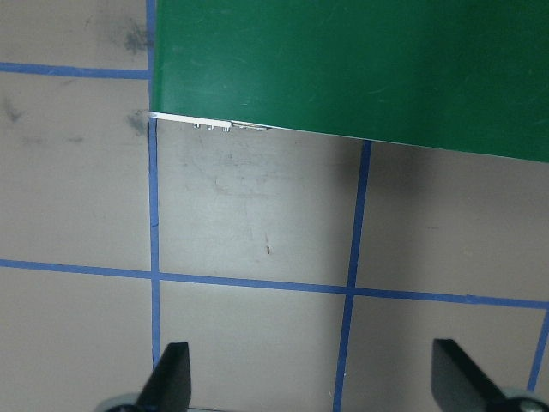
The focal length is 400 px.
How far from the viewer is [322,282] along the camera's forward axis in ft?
1.583

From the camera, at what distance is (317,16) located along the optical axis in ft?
1.151

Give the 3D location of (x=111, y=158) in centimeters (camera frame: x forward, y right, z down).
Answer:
(46.1, -19.4, -5.5)

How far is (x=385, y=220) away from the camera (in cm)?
46.0

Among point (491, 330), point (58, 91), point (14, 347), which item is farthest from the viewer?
point (14, 347)

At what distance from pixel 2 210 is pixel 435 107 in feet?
1.655

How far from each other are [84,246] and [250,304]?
0.217 metres

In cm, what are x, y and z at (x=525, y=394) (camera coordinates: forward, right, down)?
(50.3, 31.5, 24.1)

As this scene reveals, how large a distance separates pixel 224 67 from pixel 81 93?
191mm

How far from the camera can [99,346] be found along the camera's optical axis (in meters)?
0.521

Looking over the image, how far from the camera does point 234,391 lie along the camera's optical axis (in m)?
0.526

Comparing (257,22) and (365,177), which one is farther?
(365,177)

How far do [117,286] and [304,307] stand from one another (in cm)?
23.5

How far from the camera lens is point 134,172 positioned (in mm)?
463

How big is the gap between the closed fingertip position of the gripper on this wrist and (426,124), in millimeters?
271

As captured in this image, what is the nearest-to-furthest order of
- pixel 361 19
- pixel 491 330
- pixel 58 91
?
pixel 361 19, pixel 58 91, pixel 491 330

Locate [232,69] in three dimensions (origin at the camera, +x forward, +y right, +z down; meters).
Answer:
(0.362, -0.042, -0.124)

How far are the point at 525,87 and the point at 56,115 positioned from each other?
485 mm

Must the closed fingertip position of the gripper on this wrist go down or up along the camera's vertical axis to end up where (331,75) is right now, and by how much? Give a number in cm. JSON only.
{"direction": "up", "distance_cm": 17.5}

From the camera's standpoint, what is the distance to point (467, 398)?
0.118m

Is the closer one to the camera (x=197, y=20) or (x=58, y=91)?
(x=197, y=20)

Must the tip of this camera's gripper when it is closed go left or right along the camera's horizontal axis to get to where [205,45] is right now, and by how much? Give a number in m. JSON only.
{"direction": "left", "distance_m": 0.078}

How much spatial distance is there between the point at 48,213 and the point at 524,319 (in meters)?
0.592

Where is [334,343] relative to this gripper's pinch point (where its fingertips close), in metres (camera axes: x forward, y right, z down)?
(0.341, 0.059, 0.116)

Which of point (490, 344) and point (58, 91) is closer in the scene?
point (58, 91)

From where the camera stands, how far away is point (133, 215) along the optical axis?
47.5 cm

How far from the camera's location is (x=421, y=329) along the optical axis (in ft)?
1.608
